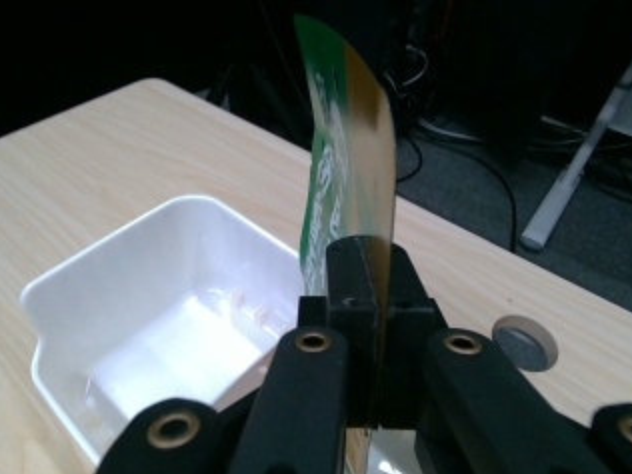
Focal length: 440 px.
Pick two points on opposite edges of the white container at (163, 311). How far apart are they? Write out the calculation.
Real size ≈ 15.7 cm
Opposite edges: (43, 393), (289, 248)
Size in the image = sqrt((289 - 43)^2 + (393 - 248)^2) = 286 px
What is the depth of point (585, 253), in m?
1.27
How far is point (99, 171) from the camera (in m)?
0.44
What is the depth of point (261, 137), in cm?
49.6
